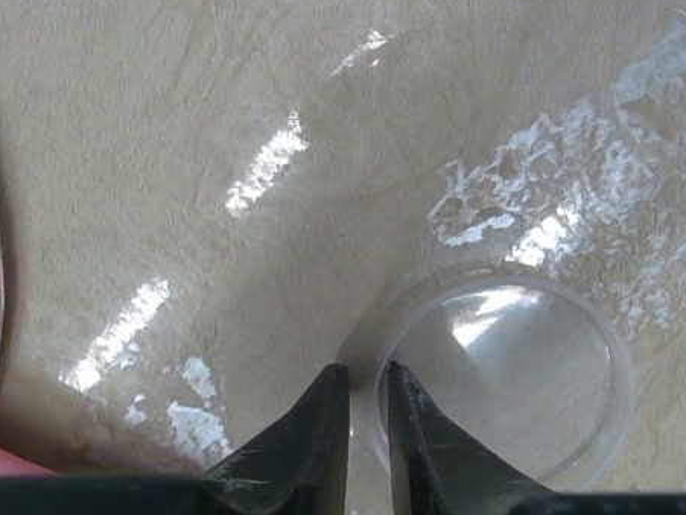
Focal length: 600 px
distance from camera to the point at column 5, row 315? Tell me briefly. About 15 cm.
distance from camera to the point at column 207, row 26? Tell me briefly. About 13 cm.
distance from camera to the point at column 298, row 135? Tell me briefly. About 14 cm.
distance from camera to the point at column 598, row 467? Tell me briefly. About 15 cm.
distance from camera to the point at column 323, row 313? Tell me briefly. About 15 cm.
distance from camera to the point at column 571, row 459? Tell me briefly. About 15 cm.
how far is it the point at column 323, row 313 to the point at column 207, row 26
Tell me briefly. Roughly 7 cm.
